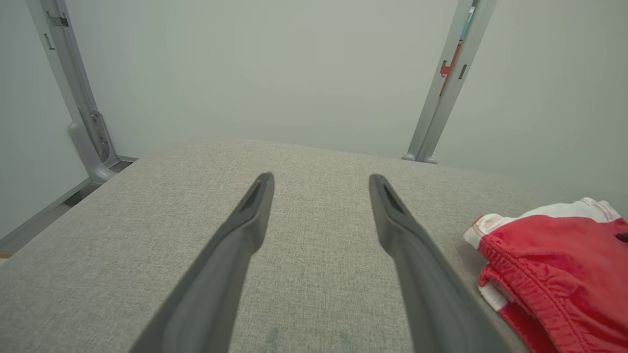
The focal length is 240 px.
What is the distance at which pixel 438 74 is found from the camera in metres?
0.59

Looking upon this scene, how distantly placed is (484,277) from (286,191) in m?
0.20

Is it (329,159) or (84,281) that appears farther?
(329,159)

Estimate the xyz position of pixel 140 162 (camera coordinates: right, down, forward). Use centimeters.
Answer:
(-25.7, -0.9, 34.6)

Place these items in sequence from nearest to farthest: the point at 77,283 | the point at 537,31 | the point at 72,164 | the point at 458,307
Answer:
1. the point at 458,307
2. the point at 77,283
3. the point at 537,31
4. the point at 72,164

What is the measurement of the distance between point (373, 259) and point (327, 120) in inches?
20.23

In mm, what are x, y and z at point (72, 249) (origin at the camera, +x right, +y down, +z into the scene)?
(-217, 74, 203)

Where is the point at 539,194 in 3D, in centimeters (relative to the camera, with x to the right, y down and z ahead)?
(33.8, 4.1, 34.9)

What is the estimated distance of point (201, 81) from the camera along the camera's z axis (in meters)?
0.66

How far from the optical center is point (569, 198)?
1.152ft

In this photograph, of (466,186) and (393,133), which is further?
(393,133)

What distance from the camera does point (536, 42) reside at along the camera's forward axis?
530 mm

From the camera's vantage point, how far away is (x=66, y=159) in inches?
24.21

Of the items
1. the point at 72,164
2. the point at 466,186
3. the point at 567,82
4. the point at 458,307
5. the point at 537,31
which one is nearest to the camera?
the point at 458,307

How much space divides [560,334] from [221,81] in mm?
742

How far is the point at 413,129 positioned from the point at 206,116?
60.3 cm

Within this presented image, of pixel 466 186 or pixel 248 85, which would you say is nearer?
pixel 466 186

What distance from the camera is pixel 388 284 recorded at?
0.643ft

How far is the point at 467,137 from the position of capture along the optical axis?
0.67 m

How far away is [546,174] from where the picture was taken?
697 millimetres

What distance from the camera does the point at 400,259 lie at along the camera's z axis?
2.92 inches

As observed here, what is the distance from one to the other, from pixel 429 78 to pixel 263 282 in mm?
611

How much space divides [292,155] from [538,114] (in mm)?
681
